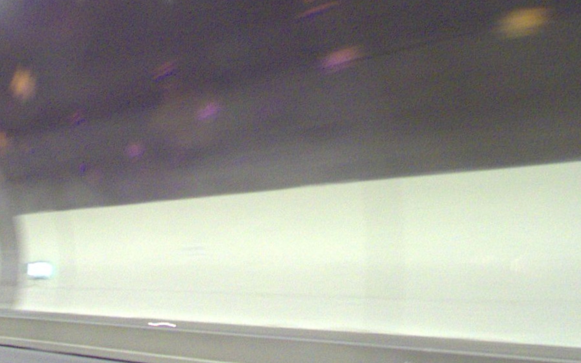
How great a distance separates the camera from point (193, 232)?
51.7 ft

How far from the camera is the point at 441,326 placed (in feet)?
40.5

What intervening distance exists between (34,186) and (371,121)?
419 inches

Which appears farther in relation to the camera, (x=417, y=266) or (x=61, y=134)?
(x=61, y=134)

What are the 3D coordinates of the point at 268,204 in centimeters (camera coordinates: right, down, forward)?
(-50, 49, 1457)

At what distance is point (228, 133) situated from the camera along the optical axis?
14.3 meters

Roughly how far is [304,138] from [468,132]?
316 cm

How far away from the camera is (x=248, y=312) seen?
1458cm

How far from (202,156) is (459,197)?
5.68 meters

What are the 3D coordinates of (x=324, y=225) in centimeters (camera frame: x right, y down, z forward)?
(69, 92, 1392)

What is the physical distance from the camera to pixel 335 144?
1330cm

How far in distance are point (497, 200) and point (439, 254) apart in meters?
1.39

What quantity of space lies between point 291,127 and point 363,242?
2.70 meters

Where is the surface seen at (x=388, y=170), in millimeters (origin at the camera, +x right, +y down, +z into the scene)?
(1830, -178, 13002)

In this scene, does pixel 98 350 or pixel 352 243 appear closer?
pixel 98 350

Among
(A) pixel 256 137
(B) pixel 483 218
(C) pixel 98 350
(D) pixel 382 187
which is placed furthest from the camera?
(A) pixel 256 137

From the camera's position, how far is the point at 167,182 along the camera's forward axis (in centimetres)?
1586

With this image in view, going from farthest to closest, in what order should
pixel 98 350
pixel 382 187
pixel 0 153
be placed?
1. pixel 0 153
2. pixel 382 187
3. pixel 98 350

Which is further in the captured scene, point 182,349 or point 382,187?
point 382,187

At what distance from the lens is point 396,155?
42.1 ft

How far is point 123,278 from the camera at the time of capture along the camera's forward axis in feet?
55.7

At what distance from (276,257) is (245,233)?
3.22ft

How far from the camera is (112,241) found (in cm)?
1727
